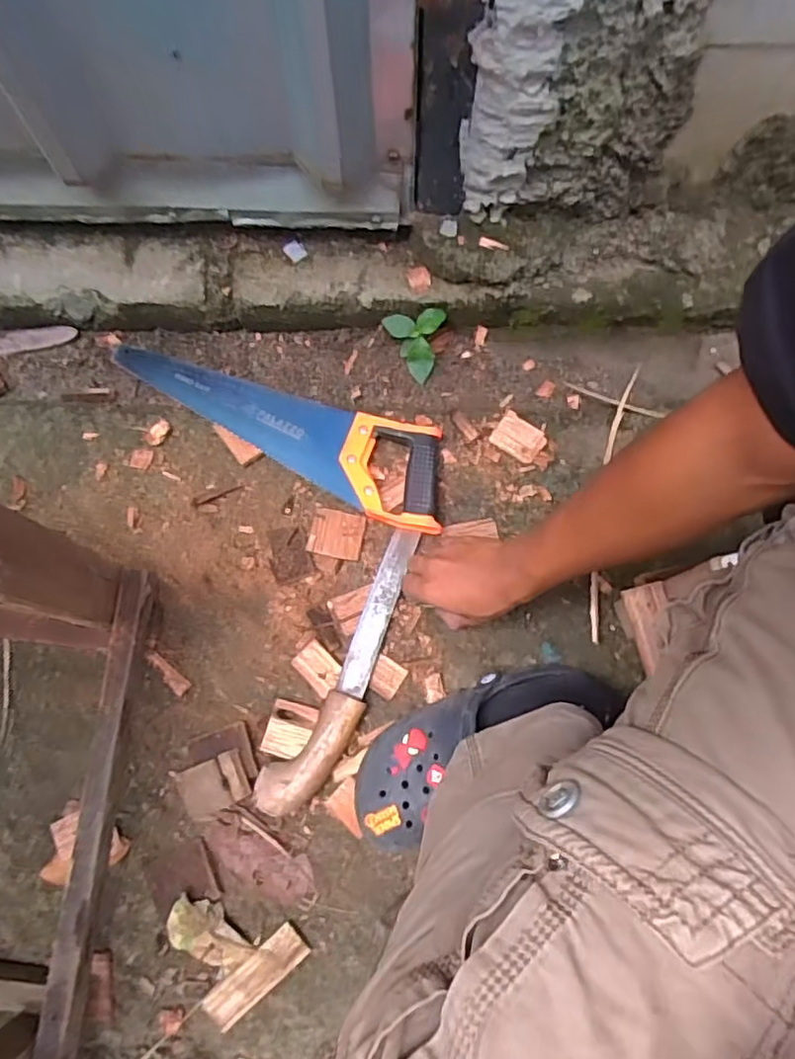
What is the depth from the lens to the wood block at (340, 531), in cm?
70.3
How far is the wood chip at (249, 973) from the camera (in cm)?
58.8
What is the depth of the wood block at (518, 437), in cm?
73.1
